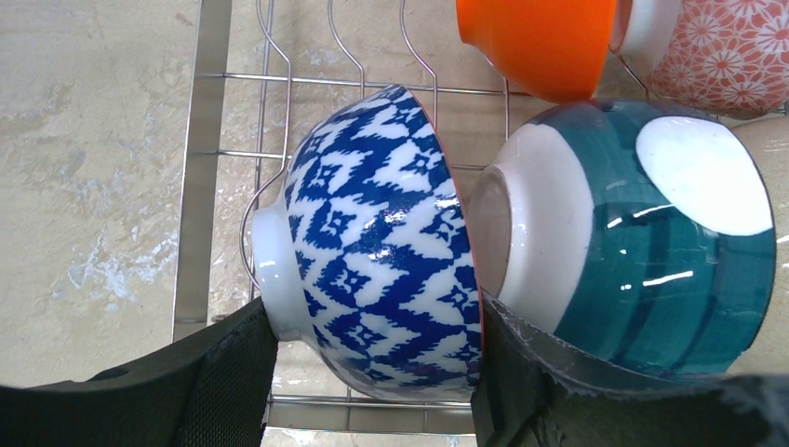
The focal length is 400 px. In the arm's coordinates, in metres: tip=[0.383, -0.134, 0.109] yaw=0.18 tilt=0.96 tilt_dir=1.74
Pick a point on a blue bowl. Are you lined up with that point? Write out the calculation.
Blue bowl: at (371, 241)
Spot straight below the gripper: (379, 294)
Offset right in the picture ~ 0.000 m
Offset up in the picture ~ 0.014 m
Picture right, in the arm's axes = (cos(yaw), sin(yaw)) = (cos(0.18), sin(0.18)) = (0.984, 0.179)
Picture up, in the arm's axes = (-sin(yaw), cos(yaw)) = (-0.179, 0.984)
Move = offset right * picture right + offset up * picture up = 0.000 * (0.984, 0.179) + 0.014 * (-0.179, 0.984) = (-0.003, 0.014) m
New position = tip + move = (0.383, -0.134) + (-0.003, 0.014) = (0.380, -0.120) m
Length of the move = sqrt((-0.003)**2 + 0.014**2) = 0.014 m
Lined up (within 0.02 m)? 0.014 < 0.02, so yes
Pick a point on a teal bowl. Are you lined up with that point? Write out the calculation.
Teal bowl: at (670, 251)
Spot straight below the gripper: (379, 294)
Offset right in the picture ~ 0.079 m
Offset up in the picture ~ 0.013 m
Picture right, in the arm's axes = (cos(yaw), sin(yaw)) = (cos(0.18), sin(0.18)) = (0.984, 0.179)
Picture up, in the arm's axes = (-sin(yaw), cos(yaw)) = (-0.179, 0.984)
Move = offset right * picture right + offset up * picture up = 0.079 * (0.984, 0.179) + 0.013 * (-0.179, 0.984) = (0.075, 0.027) m
New position = tip + move = (0.383, -0.134) + (0.075, 0.027) = (0.458, -0.107) m
Length of the move = sqrt(0.075**2 + 0.027**2) = 0.080 m
Lined up (within 0.02 m)? 0.080 >= 0.02, so no
